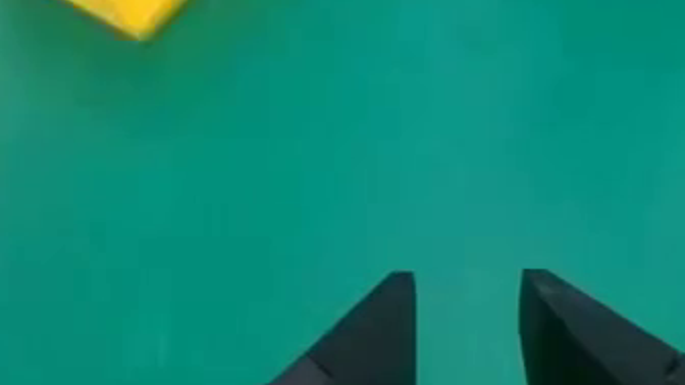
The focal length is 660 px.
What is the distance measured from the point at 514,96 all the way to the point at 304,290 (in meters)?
0.135

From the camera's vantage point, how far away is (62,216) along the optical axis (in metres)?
0.280

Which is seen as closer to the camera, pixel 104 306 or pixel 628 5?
pixel 104 306

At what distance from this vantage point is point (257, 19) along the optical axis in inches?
12.73

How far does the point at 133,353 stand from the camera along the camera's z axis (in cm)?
25.8

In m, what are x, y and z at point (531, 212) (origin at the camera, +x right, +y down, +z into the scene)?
(0.083, 0.009, 0.284)

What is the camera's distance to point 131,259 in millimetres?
273

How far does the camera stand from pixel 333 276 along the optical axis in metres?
0.271

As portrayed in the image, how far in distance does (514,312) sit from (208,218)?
0.435 feet

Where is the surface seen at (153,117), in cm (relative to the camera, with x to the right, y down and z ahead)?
(-8.3, -3.4, 30.0)

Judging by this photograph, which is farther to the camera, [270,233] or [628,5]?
[628,5]

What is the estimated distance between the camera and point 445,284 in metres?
0.271

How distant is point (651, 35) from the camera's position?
32.5 cm

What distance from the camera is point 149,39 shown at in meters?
0.317

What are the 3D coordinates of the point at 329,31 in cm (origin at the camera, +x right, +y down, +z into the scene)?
(-0.6, -7.8, 32.1)

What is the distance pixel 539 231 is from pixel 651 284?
2.07 inches

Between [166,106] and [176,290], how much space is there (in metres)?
0.085

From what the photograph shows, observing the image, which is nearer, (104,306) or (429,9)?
(104,306)

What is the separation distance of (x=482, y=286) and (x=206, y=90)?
0.151 m

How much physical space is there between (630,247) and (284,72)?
17.6 centimetres

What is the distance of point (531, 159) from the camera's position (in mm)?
295
